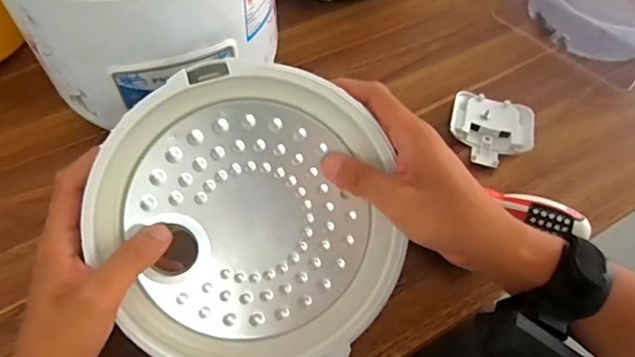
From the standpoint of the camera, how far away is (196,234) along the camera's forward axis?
323 millimetres

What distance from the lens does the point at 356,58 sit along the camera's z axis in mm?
514

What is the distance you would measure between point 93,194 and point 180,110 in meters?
0.071

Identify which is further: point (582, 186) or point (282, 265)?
point (582, 186)

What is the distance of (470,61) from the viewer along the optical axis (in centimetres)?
52.2

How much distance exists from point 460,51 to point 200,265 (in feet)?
1.188

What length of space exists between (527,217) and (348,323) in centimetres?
16.6

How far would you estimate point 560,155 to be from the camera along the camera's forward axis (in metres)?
0.462

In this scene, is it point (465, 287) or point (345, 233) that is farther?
point (465, 287)

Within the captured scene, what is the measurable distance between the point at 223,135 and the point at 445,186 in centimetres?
14.2

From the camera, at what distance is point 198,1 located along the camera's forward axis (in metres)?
0.341

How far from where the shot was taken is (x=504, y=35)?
1.781 feet

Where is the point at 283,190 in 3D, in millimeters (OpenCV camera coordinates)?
(-22, 8, 327)

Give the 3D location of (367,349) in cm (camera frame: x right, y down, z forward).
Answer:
(3.6, 12.5, 36.2)

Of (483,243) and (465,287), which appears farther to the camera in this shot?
(465,287)

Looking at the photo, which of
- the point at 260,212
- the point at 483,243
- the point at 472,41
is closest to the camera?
the point at 483,243

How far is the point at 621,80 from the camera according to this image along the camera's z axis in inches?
19.87

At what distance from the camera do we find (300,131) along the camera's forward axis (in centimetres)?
32.3

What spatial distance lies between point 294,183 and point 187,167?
0.227 feet

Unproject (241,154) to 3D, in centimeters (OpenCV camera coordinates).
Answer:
(-4.9, -1.5, 32.0)

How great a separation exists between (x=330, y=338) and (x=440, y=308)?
3.81 inches

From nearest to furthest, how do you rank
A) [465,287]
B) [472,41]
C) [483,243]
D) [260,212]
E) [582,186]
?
1. [483,243]
2. [260,212]
3. [465,287]
4. [582,186]
5. [472,41]

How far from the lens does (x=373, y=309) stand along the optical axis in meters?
0.341
